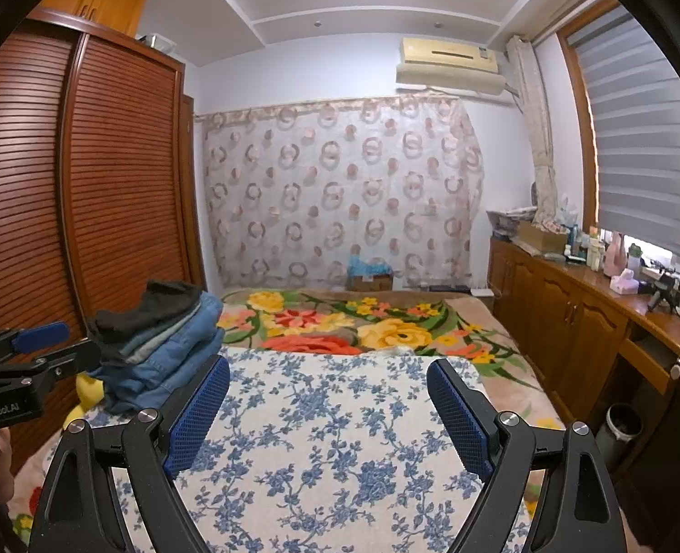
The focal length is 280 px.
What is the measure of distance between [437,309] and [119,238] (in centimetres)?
150.8

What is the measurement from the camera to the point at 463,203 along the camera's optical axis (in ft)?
6.56

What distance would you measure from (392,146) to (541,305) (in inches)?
60.52

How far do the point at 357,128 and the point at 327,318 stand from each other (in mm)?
1492

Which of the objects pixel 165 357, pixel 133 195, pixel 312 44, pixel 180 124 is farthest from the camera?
pixel 312 44

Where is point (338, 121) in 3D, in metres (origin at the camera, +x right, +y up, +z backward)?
(-0.002, 1.205, -1.949)

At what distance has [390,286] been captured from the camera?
80.68 inches

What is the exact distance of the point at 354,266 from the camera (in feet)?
7.17

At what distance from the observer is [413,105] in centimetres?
184.1

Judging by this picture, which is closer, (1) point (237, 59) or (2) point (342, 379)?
(2) point (342, 379)

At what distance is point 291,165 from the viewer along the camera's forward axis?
2078 millimetres

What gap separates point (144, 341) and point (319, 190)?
75.62 inches

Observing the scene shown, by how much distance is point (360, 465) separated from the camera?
0.29 m

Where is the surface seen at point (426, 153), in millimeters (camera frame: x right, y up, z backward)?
(670, 947, -1948)

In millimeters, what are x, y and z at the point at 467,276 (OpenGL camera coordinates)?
(1051, 2, -2153)

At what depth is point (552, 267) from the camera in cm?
123.4

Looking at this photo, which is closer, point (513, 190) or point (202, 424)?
point (202, 424)

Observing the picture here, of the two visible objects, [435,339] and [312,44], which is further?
[312,44]

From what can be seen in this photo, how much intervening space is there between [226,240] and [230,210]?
0.27 meters

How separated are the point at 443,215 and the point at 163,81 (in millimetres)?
2084

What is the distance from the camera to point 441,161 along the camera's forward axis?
1.95 meters

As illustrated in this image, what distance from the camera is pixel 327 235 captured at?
7.285 ft

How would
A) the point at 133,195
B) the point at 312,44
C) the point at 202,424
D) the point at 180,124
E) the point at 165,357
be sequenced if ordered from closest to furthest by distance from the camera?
1. the point at 202,424
2. the point at 165,357
3. the point at 133,195
4. the point at 180,124
5. the point at 312,44
